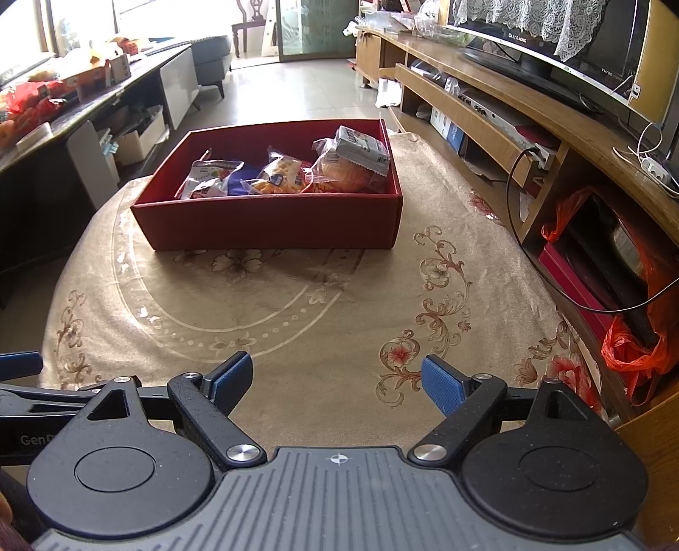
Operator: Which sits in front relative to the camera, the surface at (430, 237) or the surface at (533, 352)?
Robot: The nearer one is the surface at (533, 352).
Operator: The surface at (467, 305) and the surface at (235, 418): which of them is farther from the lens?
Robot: I'd go with the surface at (467, 305).
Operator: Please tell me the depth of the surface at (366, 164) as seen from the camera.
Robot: About 11.7 inches from the camera.
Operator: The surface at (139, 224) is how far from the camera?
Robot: Estimated at 11.5 inches.
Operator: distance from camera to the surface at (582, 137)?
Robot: 12.7 inches from the camera.
